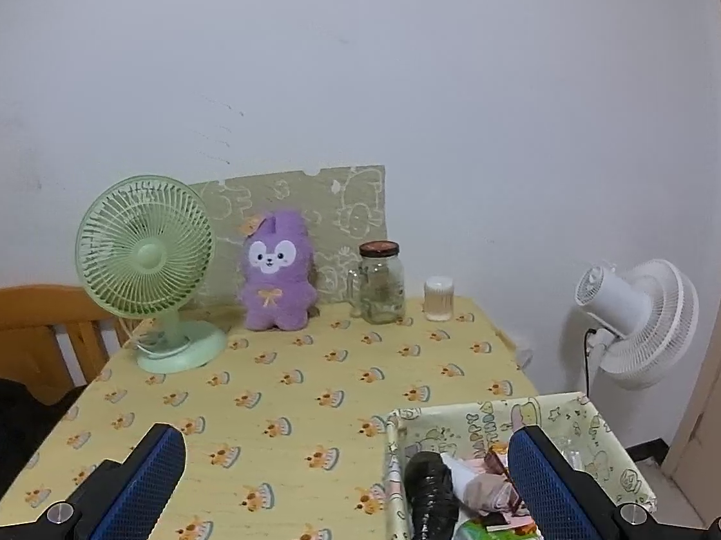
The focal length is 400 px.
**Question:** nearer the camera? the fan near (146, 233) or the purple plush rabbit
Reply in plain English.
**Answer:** When the fan near (146, 233) and the purple plush rabbit are compared by distance to the camera, the closer is the fan.

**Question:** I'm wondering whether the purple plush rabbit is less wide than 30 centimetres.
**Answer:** yep

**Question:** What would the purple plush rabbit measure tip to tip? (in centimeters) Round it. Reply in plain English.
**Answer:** The length of the purple plush rabbit is about 23 centimetres.

